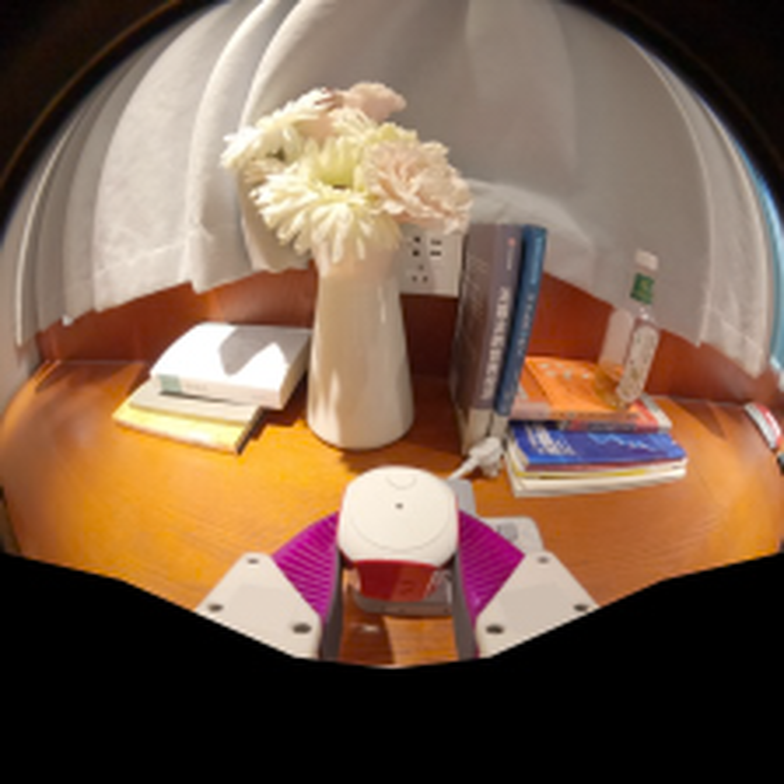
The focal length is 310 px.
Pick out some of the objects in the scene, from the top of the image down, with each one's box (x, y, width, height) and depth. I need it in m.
1. flower: [220, 84, 252, 178], 0.176 m
2. gray upright book: [448, 224, 74, 231], 0.233 m
3. blue upright book: [490, 224, 56, 214], 0.201 m
4. white power plug: [399, 228, 67, 70], 0.348 m
5. white vase: [308, 252, 105, 200], 0.296 m
6. clear glass bottle: [595, 252, 67, 158], 0.262 m
7. white thick book: [150, 322, 162, 88], 0.358 m
8. orange book: [511, 357, 161, 73], 0.357 m
9. yellow book: [112, 399, 150, 53], 0.316 m
10. blue paperback book: [511, 420, 175, 49], 0.302 m
11. white power plug: [448, 438, 56, 42], 0.287 m

